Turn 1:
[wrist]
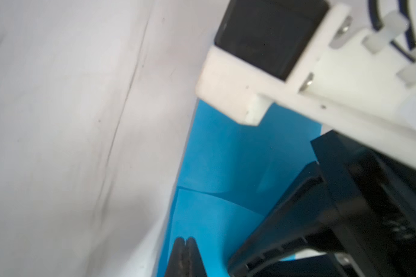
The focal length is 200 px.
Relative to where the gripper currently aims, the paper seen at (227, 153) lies 2.9 cm right and 1.8 cm up.
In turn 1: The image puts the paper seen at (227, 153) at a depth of 13.3 cm.
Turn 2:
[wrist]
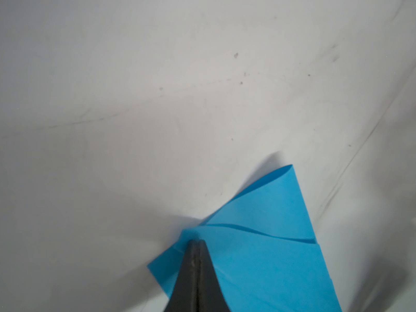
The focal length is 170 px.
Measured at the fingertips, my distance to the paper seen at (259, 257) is 4.5 cm.
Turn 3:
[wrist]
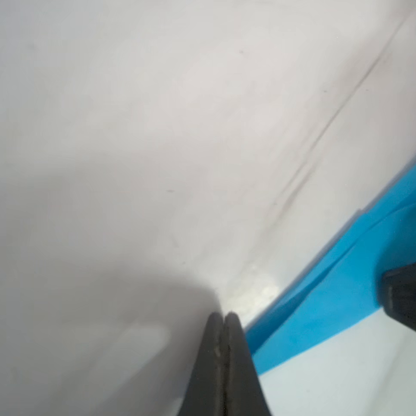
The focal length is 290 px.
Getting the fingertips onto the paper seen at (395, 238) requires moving 8.0 cm right, 0.2 cm up and 4.1 cm forward.
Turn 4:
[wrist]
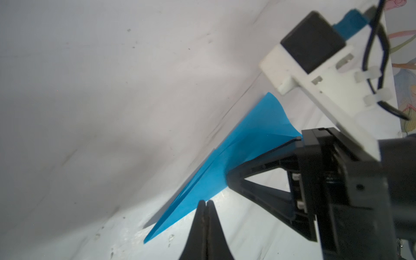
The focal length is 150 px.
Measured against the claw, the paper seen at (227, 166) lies right.
